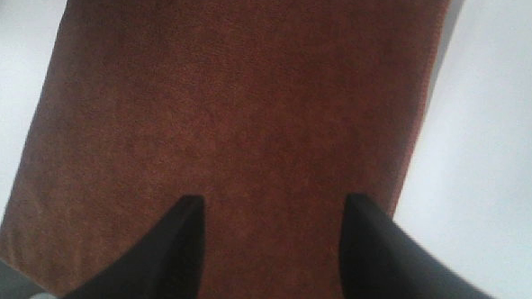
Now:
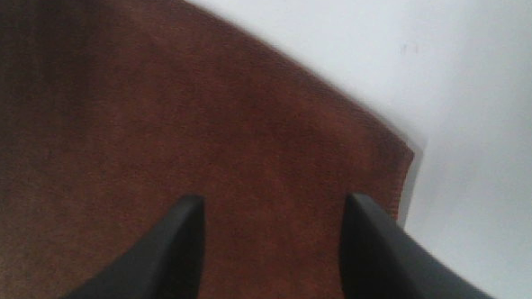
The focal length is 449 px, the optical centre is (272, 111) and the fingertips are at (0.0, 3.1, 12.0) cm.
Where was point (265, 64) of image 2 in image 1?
out of view
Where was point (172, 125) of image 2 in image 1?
out of view
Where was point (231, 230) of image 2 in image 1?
[302, 60]
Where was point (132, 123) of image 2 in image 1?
out of view
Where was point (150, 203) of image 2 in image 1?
[237, 41]
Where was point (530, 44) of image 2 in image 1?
out of view
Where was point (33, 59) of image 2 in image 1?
out of view
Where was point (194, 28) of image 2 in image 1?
out of view
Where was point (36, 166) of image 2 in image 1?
[145, 15]
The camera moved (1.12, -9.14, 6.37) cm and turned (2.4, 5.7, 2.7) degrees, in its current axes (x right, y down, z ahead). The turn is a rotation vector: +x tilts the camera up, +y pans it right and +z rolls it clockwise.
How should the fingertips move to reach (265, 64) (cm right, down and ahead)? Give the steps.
Same point in image 1: out of view, so can't triangulate
Depth by eye ≈ 25.9 cm
Right of the camera = (x - centre x) × depth / focal length = (265 - 272) × 25.9 / 449 = -0.4 cm
Down from the camera = (y - centre y) × depth / focal length = (64 - 111) × 25.9 / 449 = -2.7 cm
Offset = (right, down, depth) - fingertips = (-0.4, -2.7, 25.9) - (0.0, 3.1, 12.0) = (-0.4, -5.8, 13.9) cm
Between the fingers? no
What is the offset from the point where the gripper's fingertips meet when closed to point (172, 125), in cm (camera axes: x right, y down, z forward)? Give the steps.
Same point in image 1: out of view, so can't triangulate
Depth by eye ≈ 27.4 cm
Right of the camera = (x - centre x) × depth / focal length = (172 - 272) × 27.4 / 449 = -6.1 cm
Down from the camera = (y - centre y) × depth / focal length = (125 - 111) × 27.4 / 449 = 0.9 cm
Offset = (right, down, depth) - fingertips = (-6.1, 0.9, 27.4) - (0.0, 3.1, 12.0) = (-6.1, -2.2, 15.4) cm
Between the fingers? no
